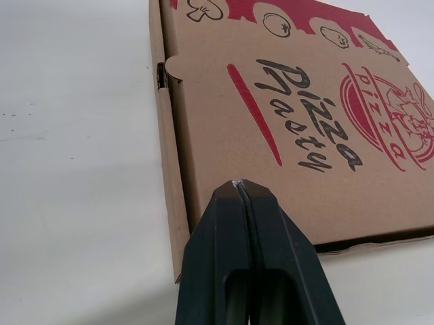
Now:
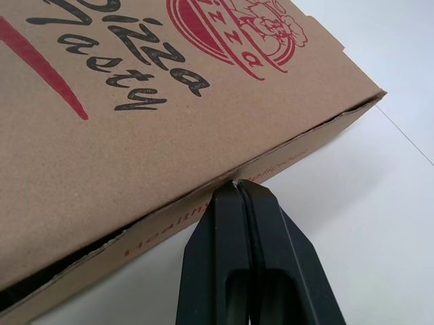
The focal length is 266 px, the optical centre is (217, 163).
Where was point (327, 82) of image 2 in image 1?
out of view
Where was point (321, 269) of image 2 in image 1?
on the gripper
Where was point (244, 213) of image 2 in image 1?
on the gripper
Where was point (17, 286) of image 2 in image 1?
on the gripper
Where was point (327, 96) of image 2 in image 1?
out of view
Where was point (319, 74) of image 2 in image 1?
out of view
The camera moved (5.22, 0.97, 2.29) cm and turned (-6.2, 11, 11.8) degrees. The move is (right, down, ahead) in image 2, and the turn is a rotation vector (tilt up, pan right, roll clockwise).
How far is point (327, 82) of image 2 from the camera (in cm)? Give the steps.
Match in image 1: out of view, so can't triangulate
Depth ≈ 12.6 cm
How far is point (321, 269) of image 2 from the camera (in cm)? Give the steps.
Match in image 1: it moves with the camera, so can't triangulate
Depth ≈ 6.0 cm
